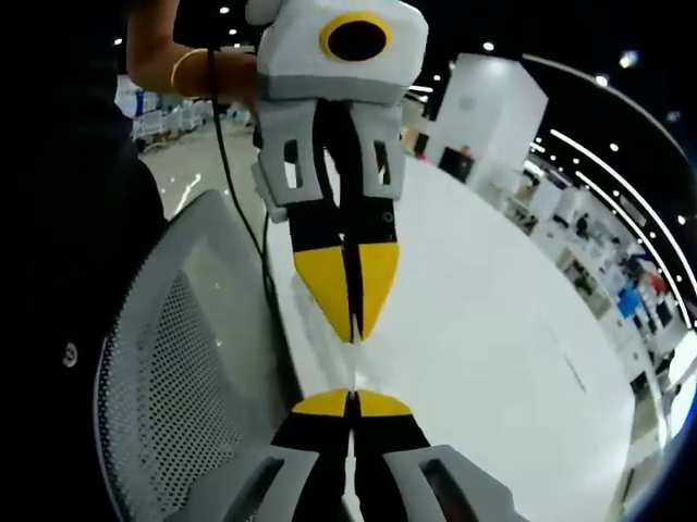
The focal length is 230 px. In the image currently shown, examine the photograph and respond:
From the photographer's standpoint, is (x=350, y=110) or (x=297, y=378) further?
(x=297, y=378)

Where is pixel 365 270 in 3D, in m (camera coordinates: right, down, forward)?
(0.007, -0.003, 0.104)

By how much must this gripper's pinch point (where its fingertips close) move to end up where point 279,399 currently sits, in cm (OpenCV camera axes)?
(-8.5, 7.6, 8.3)

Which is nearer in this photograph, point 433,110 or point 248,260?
point 248,260

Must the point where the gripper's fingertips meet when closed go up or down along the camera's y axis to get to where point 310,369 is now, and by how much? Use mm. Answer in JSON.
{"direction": "down", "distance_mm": 51}

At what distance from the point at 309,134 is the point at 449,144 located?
2.439 m

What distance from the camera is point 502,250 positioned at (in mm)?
650

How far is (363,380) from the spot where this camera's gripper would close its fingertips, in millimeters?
141

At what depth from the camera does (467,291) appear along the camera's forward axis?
0.426 meters

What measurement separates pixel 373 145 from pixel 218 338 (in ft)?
0.701

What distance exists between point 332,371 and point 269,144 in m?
0.236

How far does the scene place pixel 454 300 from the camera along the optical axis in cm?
39.6

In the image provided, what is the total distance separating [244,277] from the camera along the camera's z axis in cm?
27.6

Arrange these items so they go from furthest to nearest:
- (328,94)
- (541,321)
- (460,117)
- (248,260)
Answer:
(460,117)
(541,321)
(248,260)
(328,94)

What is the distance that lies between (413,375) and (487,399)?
0.429ft

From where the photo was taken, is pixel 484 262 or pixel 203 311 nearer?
pixel 203 311

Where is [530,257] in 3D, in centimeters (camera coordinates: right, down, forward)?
(73.3, -7.6, 71.9)

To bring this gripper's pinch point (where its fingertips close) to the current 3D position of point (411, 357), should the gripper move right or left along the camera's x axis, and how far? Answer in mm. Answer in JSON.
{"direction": "right", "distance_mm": 72}

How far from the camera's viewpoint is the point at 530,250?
2.567 ft

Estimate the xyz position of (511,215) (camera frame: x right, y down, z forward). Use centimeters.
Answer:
(168.2, -62.7, 191.1)

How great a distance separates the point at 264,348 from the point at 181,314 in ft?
0.373

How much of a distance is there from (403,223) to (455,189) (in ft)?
2.298

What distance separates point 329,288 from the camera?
0.334ft

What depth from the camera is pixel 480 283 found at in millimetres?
464

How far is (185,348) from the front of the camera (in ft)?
0.470

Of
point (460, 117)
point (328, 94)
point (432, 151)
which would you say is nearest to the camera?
point (328, 94)

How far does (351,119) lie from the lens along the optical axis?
98 millimetres
